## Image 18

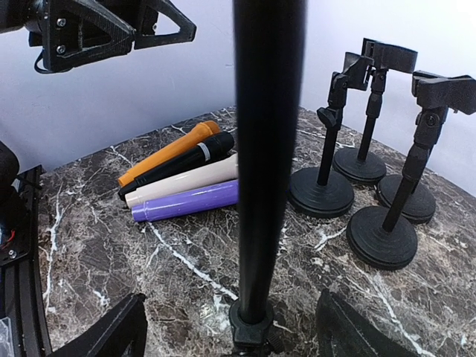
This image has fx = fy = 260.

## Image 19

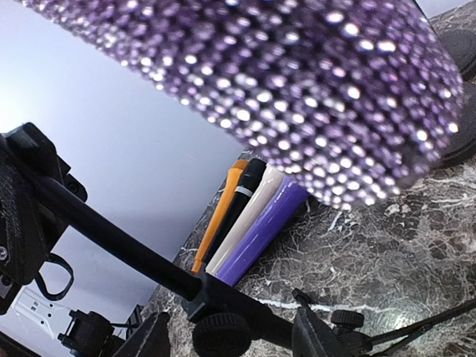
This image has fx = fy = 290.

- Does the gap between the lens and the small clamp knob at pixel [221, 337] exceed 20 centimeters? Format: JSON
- {"answer": false}
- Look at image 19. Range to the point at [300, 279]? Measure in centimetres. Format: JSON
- {"answer_cm": 28.9}
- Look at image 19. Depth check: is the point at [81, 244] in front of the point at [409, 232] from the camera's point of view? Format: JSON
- {"answer": false}
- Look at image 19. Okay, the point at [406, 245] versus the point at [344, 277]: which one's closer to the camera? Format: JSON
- {"answer": "point at [406, 245]"}
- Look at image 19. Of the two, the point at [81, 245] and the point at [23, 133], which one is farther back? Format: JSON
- {"answer": "point at [81, 245]"}
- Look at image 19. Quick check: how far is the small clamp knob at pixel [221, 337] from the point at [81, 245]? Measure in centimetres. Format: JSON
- {"answer_cm": 63.4}
